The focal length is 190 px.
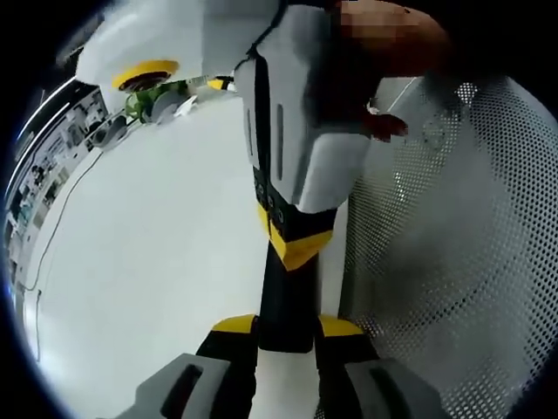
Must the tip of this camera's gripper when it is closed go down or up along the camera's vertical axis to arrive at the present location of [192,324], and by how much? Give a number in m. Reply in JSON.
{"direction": "down", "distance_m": 0.031}

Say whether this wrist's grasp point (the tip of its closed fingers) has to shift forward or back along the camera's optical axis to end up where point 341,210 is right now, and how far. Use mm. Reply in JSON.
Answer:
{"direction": "forward", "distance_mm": 53}

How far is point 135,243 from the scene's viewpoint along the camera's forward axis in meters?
0.16

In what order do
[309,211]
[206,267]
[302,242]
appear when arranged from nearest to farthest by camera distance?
1. [309,211]
2. [302,242]
3. [206,267]

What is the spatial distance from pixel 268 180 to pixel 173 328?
0.465ft

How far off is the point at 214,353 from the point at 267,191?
0.08m

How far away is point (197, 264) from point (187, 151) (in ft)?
0.70

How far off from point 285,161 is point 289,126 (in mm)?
13

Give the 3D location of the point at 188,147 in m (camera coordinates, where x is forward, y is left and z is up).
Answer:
(0.270, 0.175, 0.133)

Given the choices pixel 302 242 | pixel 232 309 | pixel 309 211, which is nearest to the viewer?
pixel 309 211

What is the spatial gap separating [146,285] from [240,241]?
111mm

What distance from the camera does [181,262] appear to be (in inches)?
5.90

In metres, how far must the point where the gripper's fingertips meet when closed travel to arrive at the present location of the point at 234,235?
0.07

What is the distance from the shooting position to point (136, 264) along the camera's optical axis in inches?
5.78

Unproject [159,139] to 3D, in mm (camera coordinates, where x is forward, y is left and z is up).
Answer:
(313, 296, 192)

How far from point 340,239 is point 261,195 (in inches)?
3.42

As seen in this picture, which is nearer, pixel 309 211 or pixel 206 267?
pixel 309 211

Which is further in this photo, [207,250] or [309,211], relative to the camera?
[207,250]

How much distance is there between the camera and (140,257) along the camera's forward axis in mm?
151

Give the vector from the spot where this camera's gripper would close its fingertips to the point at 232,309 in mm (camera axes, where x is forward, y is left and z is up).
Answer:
(2, 41, -16)

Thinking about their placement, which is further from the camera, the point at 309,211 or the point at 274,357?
the point at 274,357

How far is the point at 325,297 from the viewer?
0.428 ft

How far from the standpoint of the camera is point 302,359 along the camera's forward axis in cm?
10.3

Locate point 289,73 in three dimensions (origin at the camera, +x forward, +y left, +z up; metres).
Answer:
(0.041, 0.000, 0.044)

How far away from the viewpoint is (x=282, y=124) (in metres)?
0.06

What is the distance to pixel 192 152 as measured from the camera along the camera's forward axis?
0.845ft

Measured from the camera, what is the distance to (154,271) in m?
0.14
